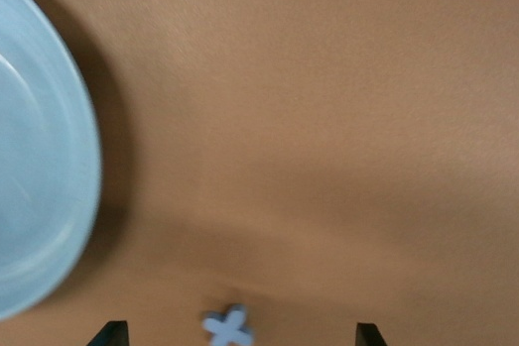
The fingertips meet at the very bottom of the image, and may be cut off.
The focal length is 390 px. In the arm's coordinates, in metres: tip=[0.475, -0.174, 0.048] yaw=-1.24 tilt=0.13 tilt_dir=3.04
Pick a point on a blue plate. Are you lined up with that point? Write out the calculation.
Blue plate: at (15, 136)
Where the gripper would land: (253, 288)
Offset right in the picture ≈ -0.124 m
Offset up in the picture ≈ 0.088 m
Picture right, in the arm's axes = (cos(yaw), sin(yaw)) = (cos(-1.24), sin(-1.24)) = (0.325, -0.946)
Picture up, in the arm's axes = (-sin(yaw), cos(yaw)) = (0.946, 0.325)
Move = offset right × picture right + offset up × picture up = -0.124 × (0.325, -0.946) + 0.088 × (0.946, 0.325) = (0.043, 0.146) m
Target = tip + move = (0.475, -0.174) + (0.043, 0.146) = (0.518, -0.028) m
Distance to move = √(0.043² + 0.146²) = 0.152 m
Lined up (within 0.02 m)? 0.152 ≥ 0.02, so no
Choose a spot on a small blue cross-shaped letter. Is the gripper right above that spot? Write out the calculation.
Small blue cross-shaped letter: at (230, 327)
Where the gripper would land: (253, 288)
Offset right in the picture ≈ -0.013 m
Offset up in the picture ≈ -0.022 m
Picture right, in the arm's axes = (cos(yaw), sin(yaw)) = (cos(-1.24), sin(-1.24)) = (0.325, -0.946)
Picture up, in the arm's axes = (-sin(yaw), cos(yaw)) = (0.946, 0.325)
Move = offset right × picture right + offset up × picture up = -0.013 × (0.325, -0.946) + (-0.022) × (0.946, 0.325) = (-0.025, 0.005) m
Target = tip + move = (0.475, -0.174) + (-0.025, 0.005) = (0.450, -0.169) m
Distance to move = √((-0.025)² + 0.005²) = 0.025 m
Lined up (within 0.02 m)? 0.025 ≥ 0.02, so no
